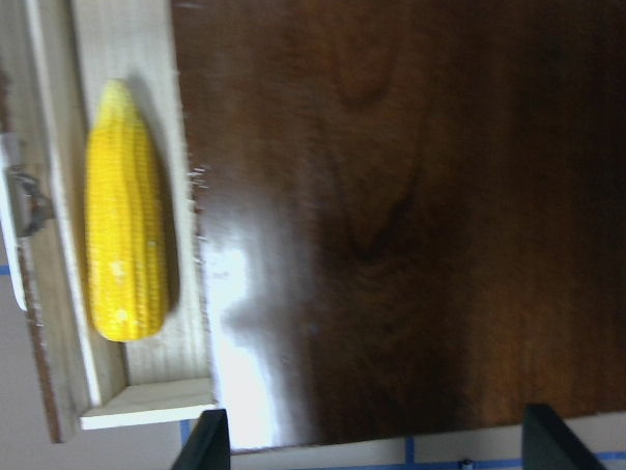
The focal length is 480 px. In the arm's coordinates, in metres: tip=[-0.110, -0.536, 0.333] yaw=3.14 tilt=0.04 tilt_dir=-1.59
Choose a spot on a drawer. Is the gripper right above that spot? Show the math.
Drawer: at (100, 383)
Going straight down, the gripper lands at: (357, 326)
Offset right in the picture ≈ -0.210 m
Offset up in the picture ≈ -0.069 m
Picture right, in the arm's axes = (cos(yaw), sin(yaw)) = (cos(3.14), sin(3.14)) = (-1.000, 0.002)
Picture up, in the arm's axes = (-sin(yaw), cos(yaw)) = (-0.002, -1.000)
Move = offset right × picture right + offset up × picture up = -0.210 × (-1.000, 0.002) + (-0.069) × (-0.002, -1.000) = (0.210, 0.069) m
New position = tip + move = (-0.110, -0.536) + (0.210, 0.069) = (0.100, -0.467) m
Distance to move = √(0.210² + 0.069²) = 0.221 m
Lined up (within 0.02 m)? 0.221 ≥ 0.02, so no
